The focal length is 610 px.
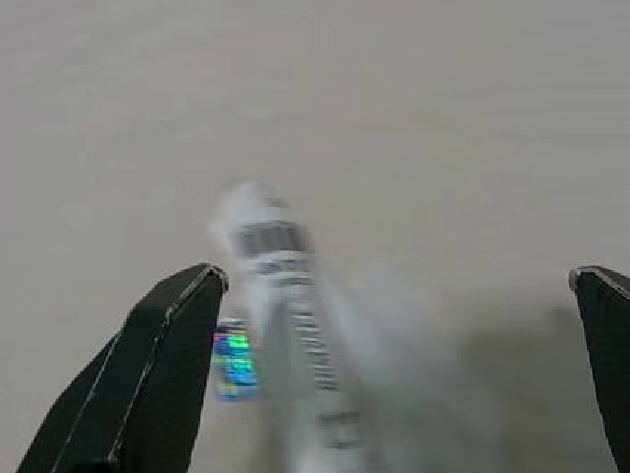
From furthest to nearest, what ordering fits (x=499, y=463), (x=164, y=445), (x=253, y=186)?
(x=253, y=186) > (x=499, y=463) > (x=164, y=445)

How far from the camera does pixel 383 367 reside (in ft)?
0.510

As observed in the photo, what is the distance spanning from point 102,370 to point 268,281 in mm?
98

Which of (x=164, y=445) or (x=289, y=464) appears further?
(x=289, y=464)

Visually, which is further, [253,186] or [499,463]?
[253,186]

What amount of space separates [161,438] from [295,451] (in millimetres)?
80

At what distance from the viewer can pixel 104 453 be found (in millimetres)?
67

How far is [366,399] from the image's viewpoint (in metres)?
0.151

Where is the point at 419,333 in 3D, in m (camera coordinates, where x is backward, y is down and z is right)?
(-0.157, 0.025, 0.028)

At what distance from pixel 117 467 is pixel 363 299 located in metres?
0.105

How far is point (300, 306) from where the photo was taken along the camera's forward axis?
6.45 inches

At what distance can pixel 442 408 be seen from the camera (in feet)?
0.480

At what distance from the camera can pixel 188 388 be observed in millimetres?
91

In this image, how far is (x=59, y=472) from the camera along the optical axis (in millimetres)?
66

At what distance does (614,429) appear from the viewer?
0.290 feet

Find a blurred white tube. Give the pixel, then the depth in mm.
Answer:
(311, 417), 153 mm

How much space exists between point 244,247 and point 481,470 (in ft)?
0.302

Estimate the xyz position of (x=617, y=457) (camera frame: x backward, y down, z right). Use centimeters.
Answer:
(-8.7, 3.3, 4.5)
